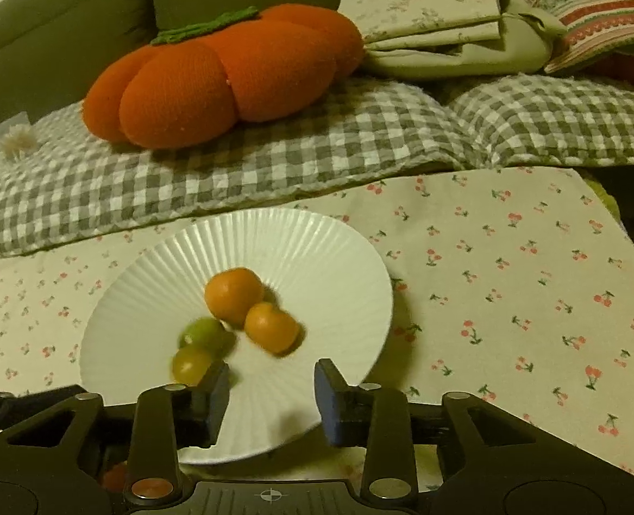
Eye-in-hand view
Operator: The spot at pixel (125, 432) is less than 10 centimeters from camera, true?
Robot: Yes.
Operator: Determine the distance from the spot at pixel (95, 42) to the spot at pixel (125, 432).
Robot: 98.5 centimeters.
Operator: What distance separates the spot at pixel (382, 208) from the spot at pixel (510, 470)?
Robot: 30.6 centimeters.
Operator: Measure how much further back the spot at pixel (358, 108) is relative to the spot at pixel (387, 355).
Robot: 18.5 centimeters.
